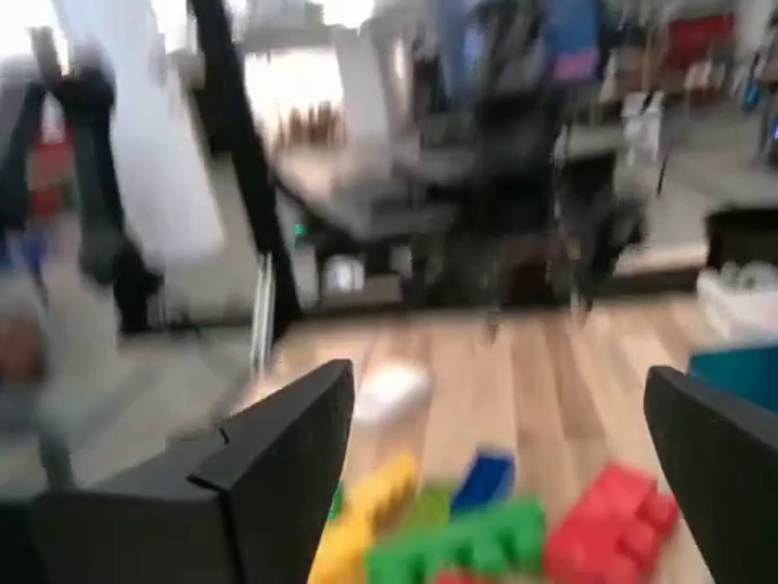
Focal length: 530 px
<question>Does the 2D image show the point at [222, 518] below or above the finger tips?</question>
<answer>below</answer>
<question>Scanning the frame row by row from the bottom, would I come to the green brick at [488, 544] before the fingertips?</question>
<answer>yes</answer>
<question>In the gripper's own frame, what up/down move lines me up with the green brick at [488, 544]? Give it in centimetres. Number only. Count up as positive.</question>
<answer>-22.4</answer>
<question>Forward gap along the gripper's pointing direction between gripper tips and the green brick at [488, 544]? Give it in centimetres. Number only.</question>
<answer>17.5</answer>
